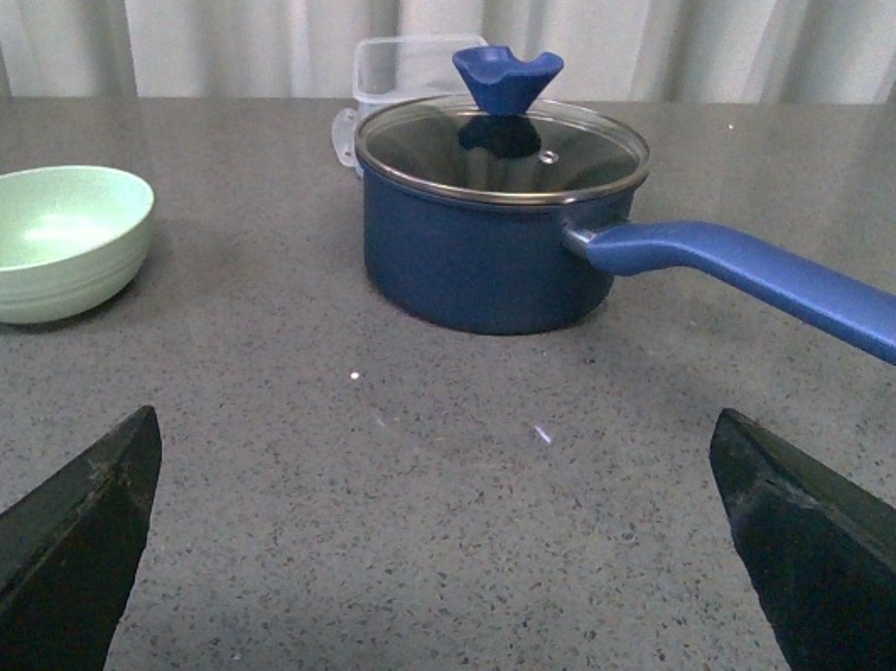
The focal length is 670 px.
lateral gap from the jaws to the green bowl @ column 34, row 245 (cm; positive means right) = -22.9
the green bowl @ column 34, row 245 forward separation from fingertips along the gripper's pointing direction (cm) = 31.5
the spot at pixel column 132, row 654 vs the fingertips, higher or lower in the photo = lower
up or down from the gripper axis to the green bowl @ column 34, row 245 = down
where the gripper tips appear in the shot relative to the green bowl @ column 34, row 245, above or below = below
